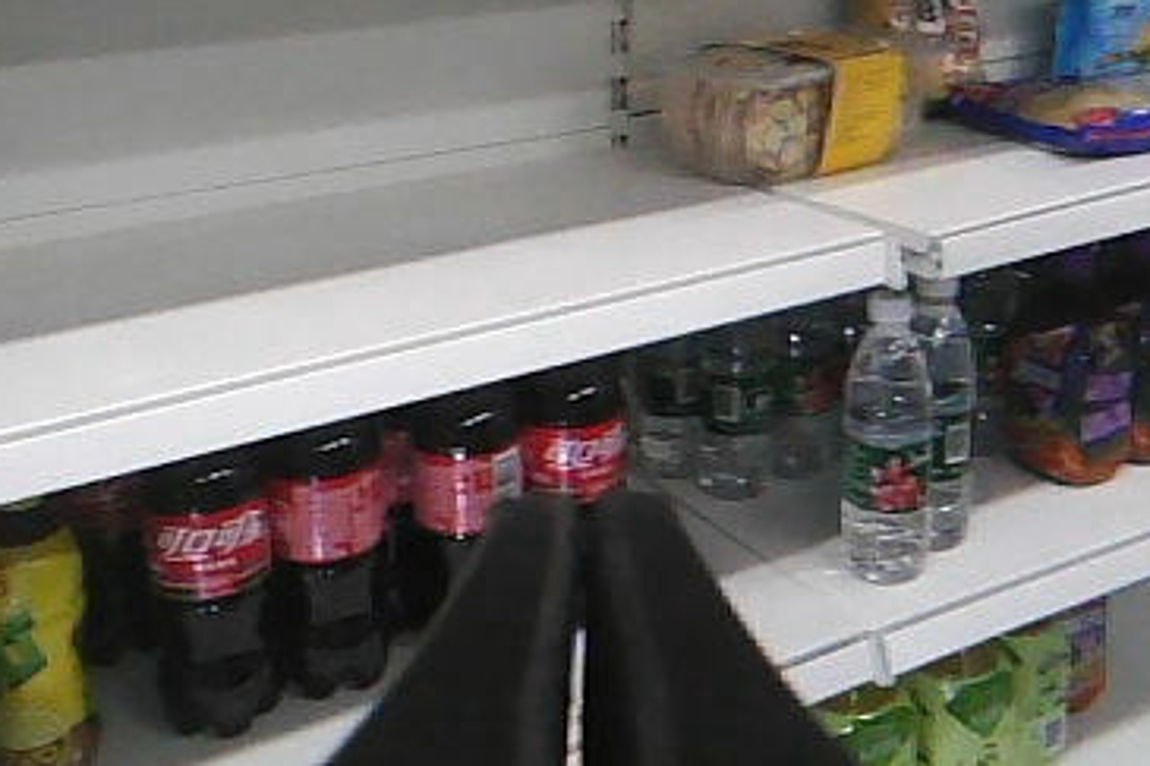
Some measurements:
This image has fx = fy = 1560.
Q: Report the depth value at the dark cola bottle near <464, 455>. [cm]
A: 104.2 cm
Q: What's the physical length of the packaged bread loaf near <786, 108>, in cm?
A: 18.1 cm
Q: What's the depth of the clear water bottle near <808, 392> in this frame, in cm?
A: 135.6 cm
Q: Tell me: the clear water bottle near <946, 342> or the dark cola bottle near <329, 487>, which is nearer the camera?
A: the dark cola bottle
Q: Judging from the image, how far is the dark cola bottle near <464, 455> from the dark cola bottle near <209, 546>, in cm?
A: 17.5 cm
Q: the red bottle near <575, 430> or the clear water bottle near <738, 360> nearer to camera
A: the red bottle
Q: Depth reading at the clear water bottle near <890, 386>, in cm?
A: 114.5 cm
